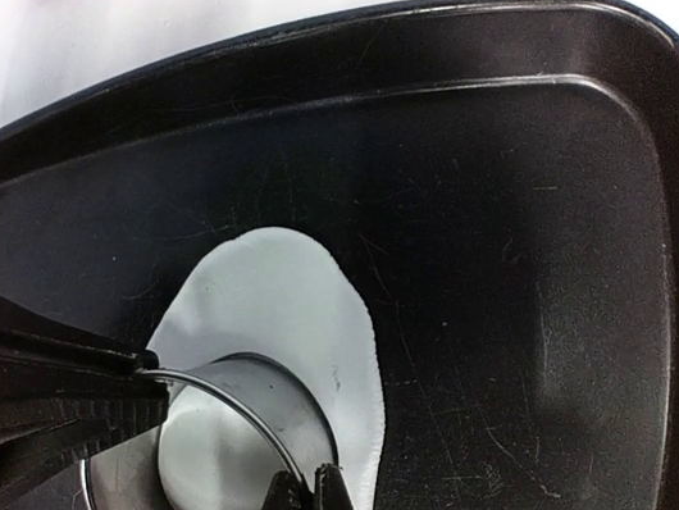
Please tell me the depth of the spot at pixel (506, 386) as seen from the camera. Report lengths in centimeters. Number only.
10.8

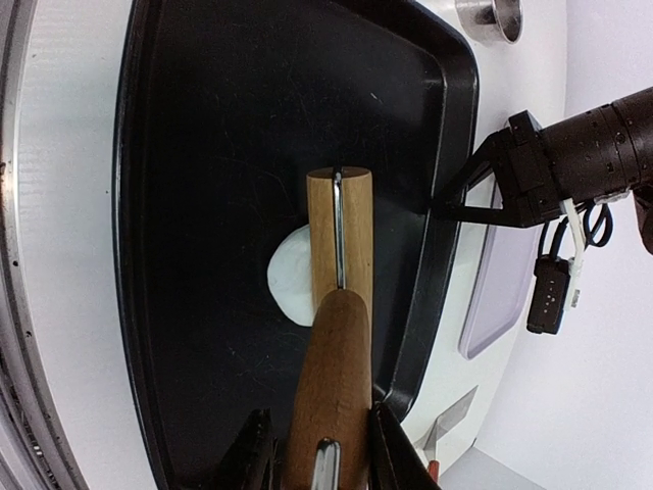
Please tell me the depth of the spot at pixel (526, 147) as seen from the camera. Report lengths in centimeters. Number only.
17.9

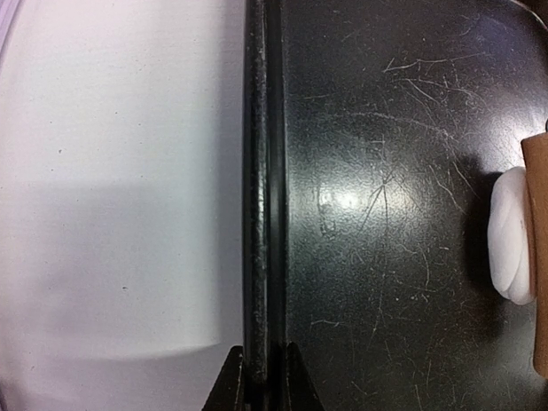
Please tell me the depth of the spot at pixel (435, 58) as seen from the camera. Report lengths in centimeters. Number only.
11.8

